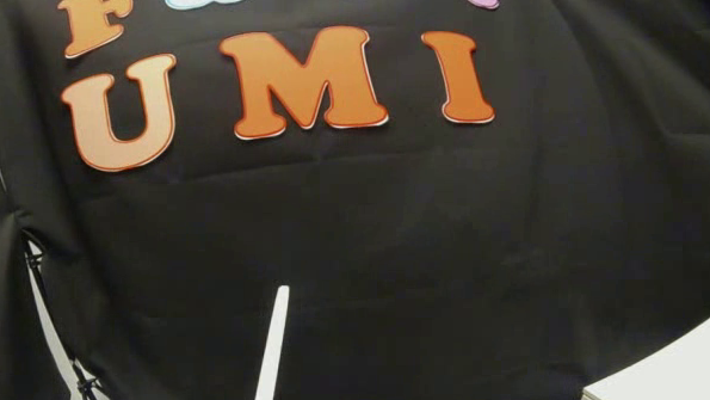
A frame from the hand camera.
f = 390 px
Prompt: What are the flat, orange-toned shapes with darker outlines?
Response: They are cut-out letters.

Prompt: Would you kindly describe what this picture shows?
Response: The picture shows black fabric with colourful cut-out letters near the top, a slender white strip at the bottom, and a pale object in the lower right corner.

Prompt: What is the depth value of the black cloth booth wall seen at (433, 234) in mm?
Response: 1044 mm

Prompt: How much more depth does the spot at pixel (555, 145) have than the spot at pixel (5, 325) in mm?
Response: 412 mm

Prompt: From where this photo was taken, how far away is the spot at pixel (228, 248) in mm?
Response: 984 mm

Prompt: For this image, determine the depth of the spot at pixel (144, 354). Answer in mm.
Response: 1028 mm

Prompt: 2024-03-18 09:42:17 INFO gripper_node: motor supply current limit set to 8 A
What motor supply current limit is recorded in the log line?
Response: 8 A

